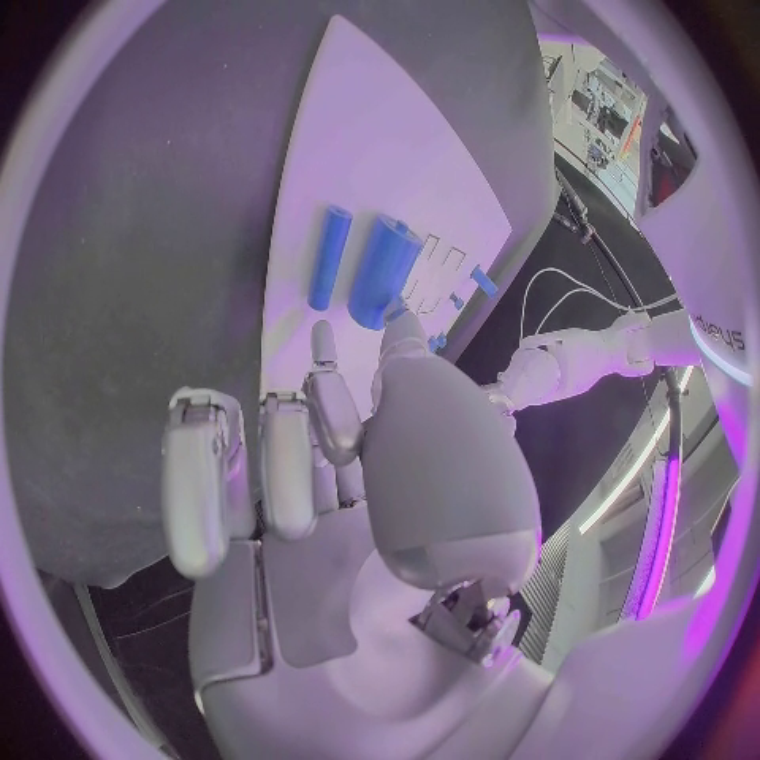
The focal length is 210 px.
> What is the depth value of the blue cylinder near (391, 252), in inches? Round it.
Somewhere near 5 in.
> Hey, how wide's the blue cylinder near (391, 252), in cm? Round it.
Probably around 3 cm.
